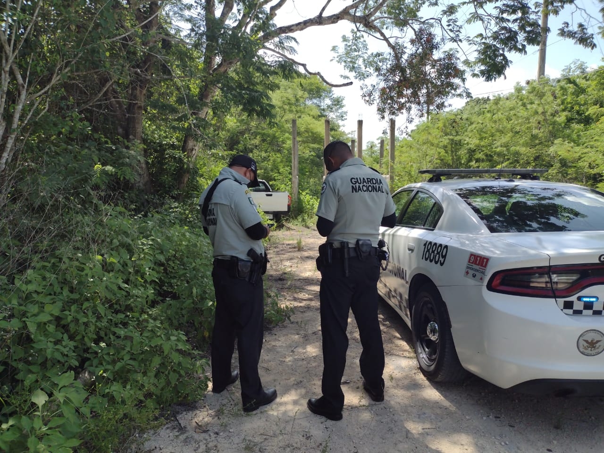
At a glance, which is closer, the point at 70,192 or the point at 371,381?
the point at 371,381

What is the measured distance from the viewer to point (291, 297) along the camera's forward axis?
5781mm

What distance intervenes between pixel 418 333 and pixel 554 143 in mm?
10028

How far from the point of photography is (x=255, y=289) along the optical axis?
296 cm

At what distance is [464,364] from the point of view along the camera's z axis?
2795 millimetres

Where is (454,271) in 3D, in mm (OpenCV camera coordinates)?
(1057, 309, 2887)

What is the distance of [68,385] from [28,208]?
8.17 ft

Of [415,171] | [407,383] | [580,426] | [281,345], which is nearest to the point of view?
[580,426]

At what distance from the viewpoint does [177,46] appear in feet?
25.2

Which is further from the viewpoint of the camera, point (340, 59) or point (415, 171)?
point (415, 171)

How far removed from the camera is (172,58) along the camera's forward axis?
741cm

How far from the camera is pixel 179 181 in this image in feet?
32.4

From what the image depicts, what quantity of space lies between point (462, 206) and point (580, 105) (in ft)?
43.4

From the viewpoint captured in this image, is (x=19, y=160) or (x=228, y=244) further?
(x=19, y=160)

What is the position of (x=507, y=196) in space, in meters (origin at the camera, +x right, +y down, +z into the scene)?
(1.69, -0.25, 3.42)

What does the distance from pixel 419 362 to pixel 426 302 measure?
521 millimetres

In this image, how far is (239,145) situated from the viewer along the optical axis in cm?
2283

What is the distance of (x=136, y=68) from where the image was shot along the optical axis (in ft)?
24.6

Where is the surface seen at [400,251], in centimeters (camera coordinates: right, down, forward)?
(95, 24, 404)

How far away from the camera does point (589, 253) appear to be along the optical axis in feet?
7.66

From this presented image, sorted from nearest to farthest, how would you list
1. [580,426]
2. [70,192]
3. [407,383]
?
[580,426], [407,383], [70,192]

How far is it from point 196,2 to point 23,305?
26.4 ft

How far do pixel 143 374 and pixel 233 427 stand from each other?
0.69 metres
